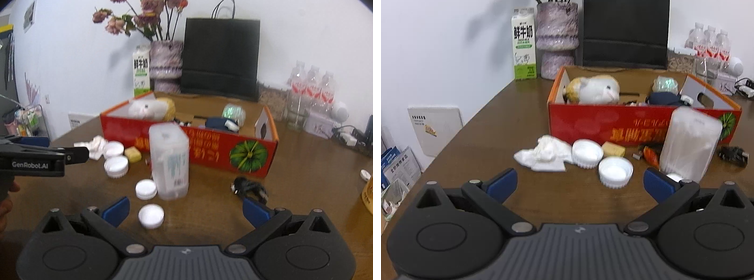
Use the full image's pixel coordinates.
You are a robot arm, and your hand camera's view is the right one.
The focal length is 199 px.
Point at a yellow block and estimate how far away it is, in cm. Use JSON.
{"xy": [614, 149], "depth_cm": 27.2}
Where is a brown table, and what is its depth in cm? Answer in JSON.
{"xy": [476, 134], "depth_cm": 32.4}
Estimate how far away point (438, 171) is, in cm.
23.1
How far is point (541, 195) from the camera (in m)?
0.21
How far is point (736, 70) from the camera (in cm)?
57.8
